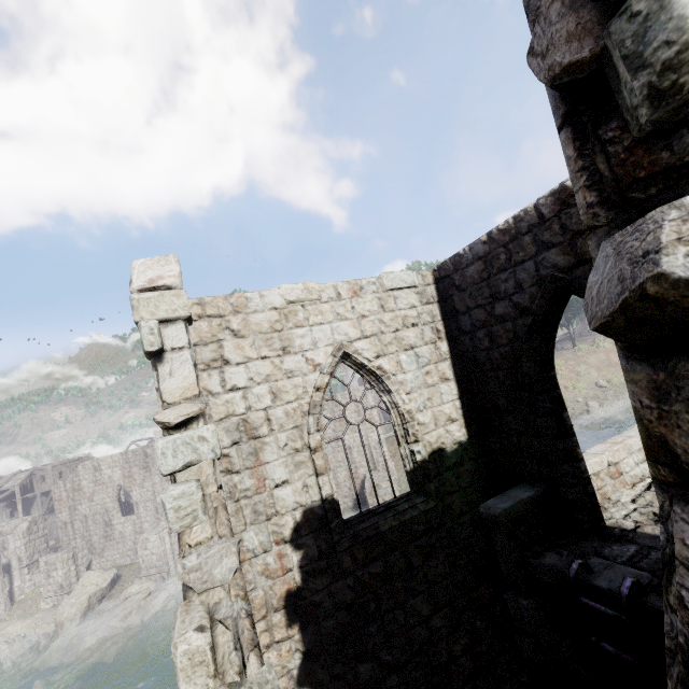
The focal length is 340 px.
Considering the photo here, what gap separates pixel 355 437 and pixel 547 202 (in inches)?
1052

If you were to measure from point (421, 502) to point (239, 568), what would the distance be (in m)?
4.34

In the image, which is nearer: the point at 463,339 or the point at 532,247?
the point at 532,247

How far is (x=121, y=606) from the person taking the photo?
80.4ft

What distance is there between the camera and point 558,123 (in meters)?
1.30

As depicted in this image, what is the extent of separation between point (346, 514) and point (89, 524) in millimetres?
23568

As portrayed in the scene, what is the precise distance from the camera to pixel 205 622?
2.29 meters

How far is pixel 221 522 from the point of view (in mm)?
3117

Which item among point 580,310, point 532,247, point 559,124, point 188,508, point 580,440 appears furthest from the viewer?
point 580,310

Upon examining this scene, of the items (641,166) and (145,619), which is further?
(145,619)

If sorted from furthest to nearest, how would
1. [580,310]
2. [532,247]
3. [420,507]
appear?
[580,310] > [420,507] > [532,247]

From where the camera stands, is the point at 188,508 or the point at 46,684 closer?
the point at 188,508

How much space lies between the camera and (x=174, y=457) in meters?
3.39

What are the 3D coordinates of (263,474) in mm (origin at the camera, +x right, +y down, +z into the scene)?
(-1282, 2046, 5434)

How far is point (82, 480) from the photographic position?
31734 mm

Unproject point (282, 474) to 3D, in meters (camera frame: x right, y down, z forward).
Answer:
(-1.00, 2.09, 5.55)

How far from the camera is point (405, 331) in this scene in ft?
23.2

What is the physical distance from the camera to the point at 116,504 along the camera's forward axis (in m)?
31.5

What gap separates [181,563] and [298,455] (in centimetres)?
312

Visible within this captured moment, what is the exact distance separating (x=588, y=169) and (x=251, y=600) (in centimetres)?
616

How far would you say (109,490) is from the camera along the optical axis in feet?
103

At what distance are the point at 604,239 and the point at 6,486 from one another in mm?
59959

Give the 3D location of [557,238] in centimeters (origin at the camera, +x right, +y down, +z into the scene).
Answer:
(316, -157, 511)
